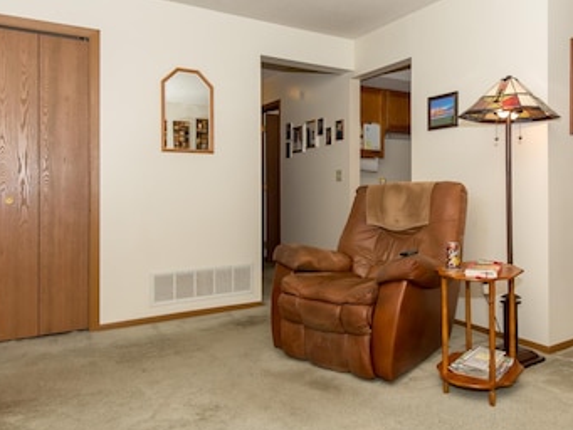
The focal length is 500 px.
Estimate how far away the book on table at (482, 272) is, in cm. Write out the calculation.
Edges: (463, 270), (500, 270)
Actual size ~ 17.8 cm
Size in pixels = 500 - 463 = 37 px
Distance from the camera = focal length * actual size / size in pixels = 500 * 17.8 / 37 = 240.5 cm
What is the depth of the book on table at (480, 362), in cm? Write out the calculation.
Edges: (454, 360), (507, 371)
Actual size ~ 27.0 cm
Size in pixels = sqrt((507 - 454)**2 + (371 - 360)**2) = 54 px
Distance from the camera = focal length * actual size / size in pixels = 500 * 27.0 / 54 = 250.0 cm
